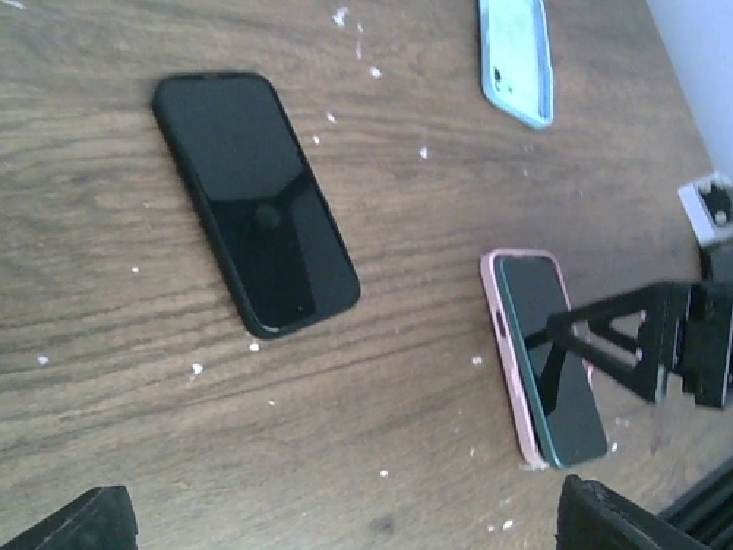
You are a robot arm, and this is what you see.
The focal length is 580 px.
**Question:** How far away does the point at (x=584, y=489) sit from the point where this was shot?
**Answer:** Approx. 86 mm.

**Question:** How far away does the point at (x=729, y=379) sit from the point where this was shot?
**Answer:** Approx. 302 mm.

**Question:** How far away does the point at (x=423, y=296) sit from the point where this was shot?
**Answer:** Approx. 375 mm.

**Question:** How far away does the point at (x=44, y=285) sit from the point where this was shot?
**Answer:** Approx. 249 mm.

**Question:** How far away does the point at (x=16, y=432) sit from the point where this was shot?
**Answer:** Approx. 225 mm.

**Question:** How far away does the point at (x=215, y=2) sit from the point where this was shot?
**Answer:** Approx. 356 mm.

